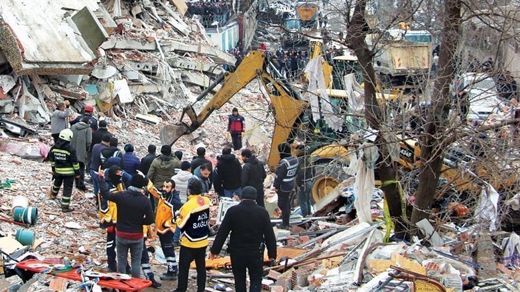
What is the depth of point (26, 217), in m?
10.984
